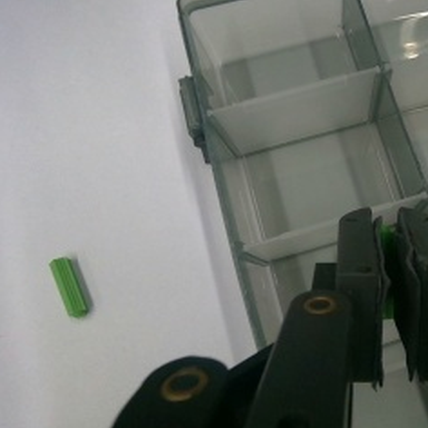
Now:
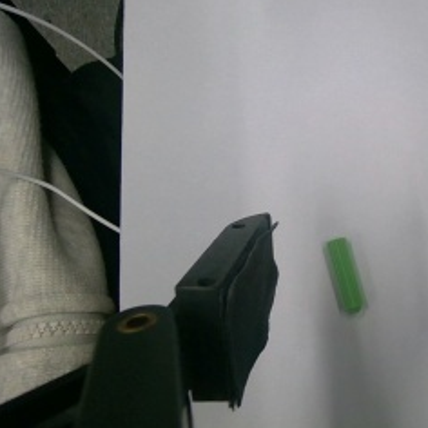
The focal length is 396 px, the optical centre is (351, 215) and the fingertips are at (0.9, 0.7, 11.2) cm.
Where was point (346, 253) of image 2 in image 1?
[68, 269]
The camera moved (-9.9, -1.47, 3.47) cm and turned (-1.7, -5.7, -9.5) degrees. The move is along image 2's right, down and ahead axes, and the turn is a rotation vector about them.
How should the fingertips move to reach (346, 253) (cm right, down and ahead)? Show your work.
Match in image 1: (68, 269)
Lens distortion: small
Corrected for the turn = (68, 269) rotated by (1.7, 5.7, 9.5) degrees = (120, 213)
Shift in x = 120 - 346 = -226 px
Pixels from centre = 120 - 351 = -231 px
Depth = (focal length * move right - pixels from centre * move ahead) / shift = (396 * (-9.9) - (-231) * 3.47) / (-226) = (-3920.4 - (-801.57)) / (-226) = -3118.83 / (-226) = 13.8 cm
Right of the camera = (x - centre x) * depth / focal length = (346 - 351) * 13.8 / 396 = -0.2 cm
Down from the camera = (y - centre y) * depth / focal length = (253 - 215) * 13.8 / 396 = 1.3 cm
Offset = (right, down, depth) - fingertips = (-0.2, 1.3, 13.8) - (0.9, 0.7, 11.2) = (-1.1, 0.6, 2.6) cm
Between the fingers? no
